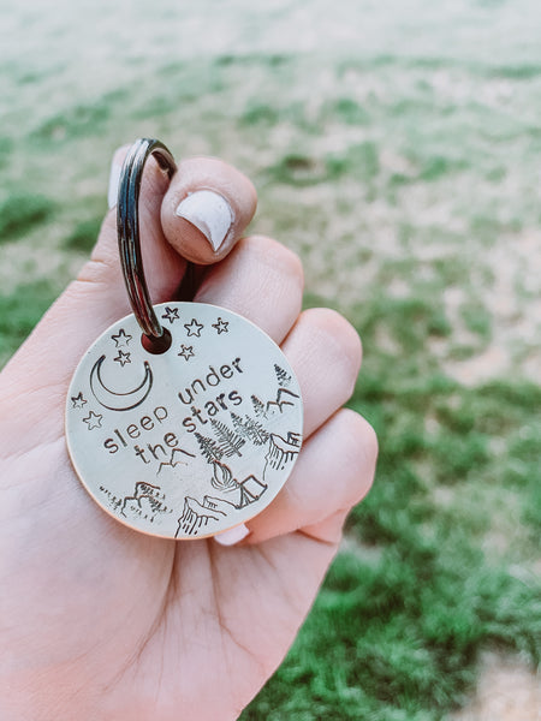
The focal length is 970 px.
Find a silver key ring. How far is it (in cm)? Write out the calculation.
Position in the image: (134, 232)
Edges: (138, 141), (150, 343)
Span in pixels = sqrt((150 - 138)^2 + (343 - 141)^2) = 202 px
Actual span: about 3.1 cm
Distance from the camera = focal length * actual span / span in pixels = 970 * 3.1 / 202 = 14.9 cm
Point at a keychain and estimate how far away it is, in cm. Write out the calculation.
Position in the image: (178, 403)
Edges: (128, 154), (207, 536)
Span in pixels = sqrt((207 - 128)^2 + (536 - 154)^2) = 390 px
Actual span: about 6.4 cm
Distance from the camera = focal length * actual span / span in pixels = 970 * 6.4 / 390 = 15.9 cm
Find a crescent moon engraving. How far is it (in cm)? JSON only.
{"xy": [116, 397], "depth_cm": 15.7}
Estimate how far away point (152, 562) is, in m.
0.171
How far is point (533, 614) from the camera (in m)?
0.226
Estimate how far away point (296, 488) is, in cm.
17.2
